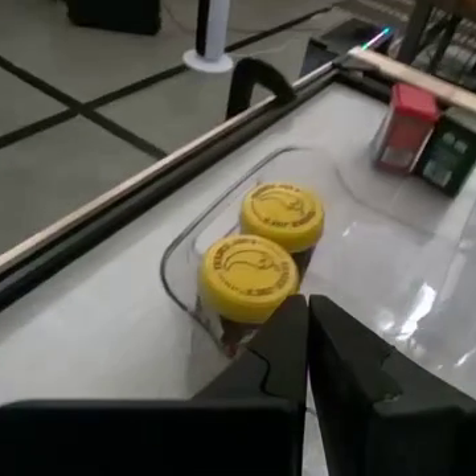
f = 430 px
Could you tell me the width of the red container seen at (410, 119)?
0.049 meters
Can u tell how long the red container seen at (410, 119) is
0.092 meters
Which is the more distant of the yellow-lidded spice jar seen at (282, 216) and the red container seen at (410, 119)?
The red container
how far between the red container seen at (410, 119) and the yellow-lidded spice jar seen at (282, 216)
0.277 meters
